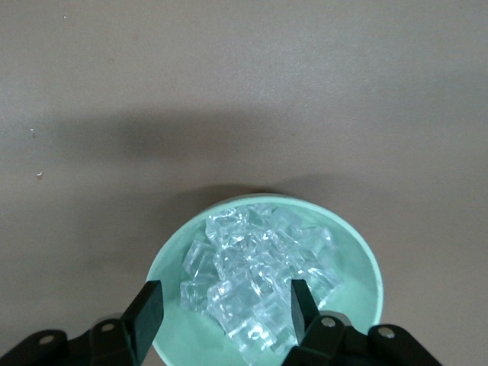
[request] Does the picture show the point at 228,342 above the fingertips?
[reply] no
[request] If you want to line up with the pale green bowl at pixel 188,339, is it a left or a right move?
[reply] left
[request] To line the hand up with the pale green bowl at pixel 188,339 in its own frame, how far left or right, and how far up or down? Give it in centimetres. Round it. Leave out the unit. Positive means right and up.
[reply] -3, -5
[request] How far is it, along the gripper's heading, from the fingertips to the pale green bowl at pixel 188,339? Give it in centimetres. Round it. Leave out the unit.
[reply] 3
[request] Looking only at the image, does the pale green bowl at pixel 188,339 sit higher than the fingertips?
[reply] no
